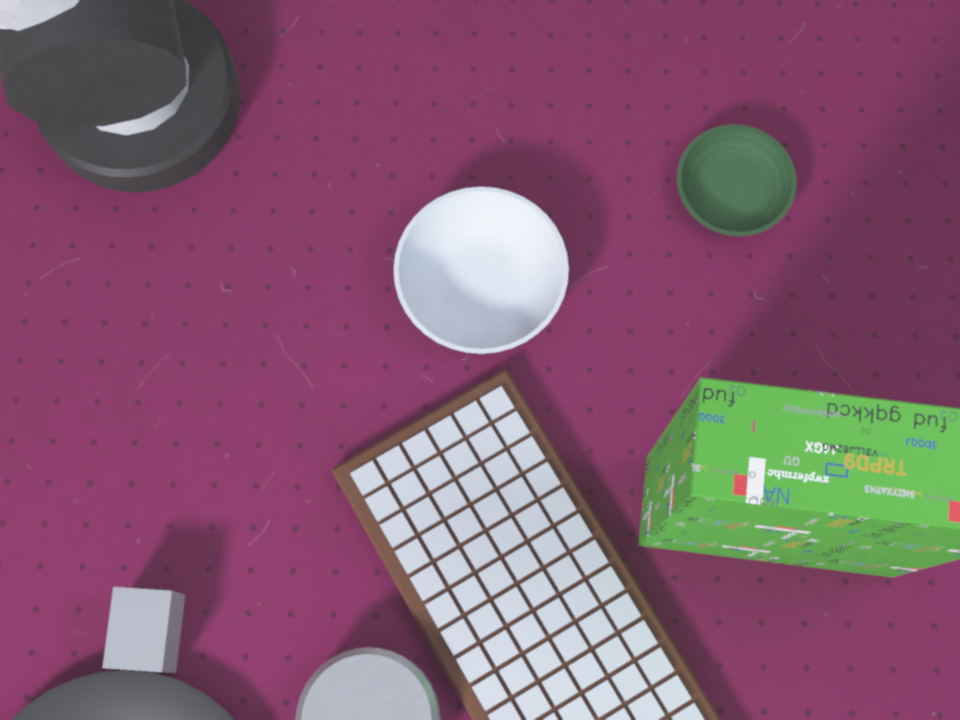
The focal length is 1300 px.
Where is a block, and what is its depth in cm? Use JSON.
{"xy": [144, 630], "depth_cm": 78.1}
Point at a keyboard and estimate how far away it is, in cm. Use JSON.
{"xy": [514, 569], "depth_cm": 80.7}
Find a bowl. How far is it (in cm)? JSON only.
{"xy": [481, 270], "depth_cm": 86.8}
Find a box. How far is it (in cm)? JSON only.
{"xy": [806, 479], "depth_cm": 61.0}
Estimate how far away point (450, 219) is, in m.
0.864
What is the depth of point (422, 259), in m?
0.861
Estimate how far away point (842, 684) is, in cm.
80.5
